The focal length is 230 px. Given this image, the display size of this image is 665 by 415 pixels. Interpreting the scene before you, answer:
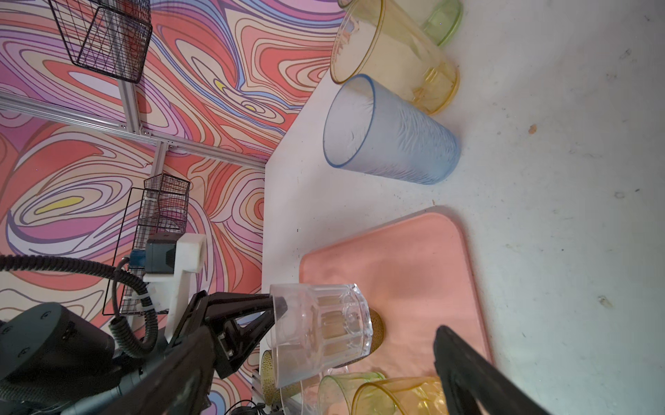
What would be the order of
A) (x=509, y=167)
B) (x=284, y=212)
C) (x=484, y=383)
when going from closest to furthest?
(x=484, y=383) → (x=509, y=167) → (x=284, y=212)

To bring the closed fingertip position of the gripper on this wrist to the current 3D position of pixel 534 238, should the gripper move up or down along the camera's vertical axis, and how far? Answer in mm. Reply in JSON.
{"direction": "up", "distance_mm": 26}

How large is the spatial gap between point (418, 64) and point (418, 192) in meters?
0.140

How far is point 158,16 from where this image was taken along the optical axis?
1.689 ft

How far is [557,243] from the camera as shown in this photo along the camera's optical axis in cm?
18.6

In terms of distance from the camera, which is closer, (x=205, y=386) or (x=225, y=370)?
(x=205, y=386)

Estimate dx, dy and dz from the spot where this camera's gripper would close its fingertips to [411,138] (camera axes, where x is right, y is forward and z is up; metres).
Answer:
(0.087, 0.122, 0.110)

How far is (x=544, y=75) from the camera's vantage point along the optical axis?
0.207 meters

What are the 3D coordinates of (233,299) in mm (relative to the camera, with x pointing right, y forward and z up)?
(-92, 250, -93)

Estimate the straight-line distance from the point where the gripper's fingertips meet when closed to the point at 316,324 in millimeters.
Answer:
125

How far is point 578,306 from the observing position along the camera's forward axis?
17.2 centimetres

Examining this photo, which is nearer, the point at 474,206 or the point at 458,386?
the point at 458,386

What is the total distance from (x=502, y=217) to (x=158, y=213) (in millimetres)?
836

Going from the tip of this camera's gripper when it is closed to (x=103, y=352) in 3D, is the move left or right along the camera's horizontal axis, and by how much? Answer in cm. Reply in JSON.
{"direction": "left", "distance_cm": 18.5}

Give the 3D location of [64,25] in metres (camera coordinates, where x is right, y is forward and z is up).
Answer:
(-0.546, 0.499, 0.368)

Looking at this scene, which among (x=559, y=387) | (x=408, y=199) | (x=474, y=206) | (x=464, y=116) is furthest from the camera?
(x=408, y=199)

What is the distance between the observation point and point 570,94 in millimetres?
191

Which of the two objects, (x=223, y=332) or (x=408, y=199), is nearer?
(x=223, y=332)

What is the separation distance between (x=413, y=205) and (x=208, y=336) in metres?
0.280

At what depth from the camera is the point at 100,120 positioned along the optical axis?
761 millimetres

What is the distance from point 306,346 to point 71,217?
0.845 m

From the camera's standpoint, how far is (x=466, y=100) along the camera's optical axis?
0.265 meters

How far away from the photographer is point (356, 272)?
38.7cm

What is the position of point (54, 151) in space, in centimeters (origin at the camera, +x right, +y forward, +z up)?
(-79.0, 69.2, 15.5)

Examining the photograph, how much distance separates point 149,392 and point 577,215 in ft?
0.898

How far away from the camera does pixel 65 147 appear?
708 millimetres

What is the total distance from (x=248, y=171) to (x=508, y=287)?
3.060 ft
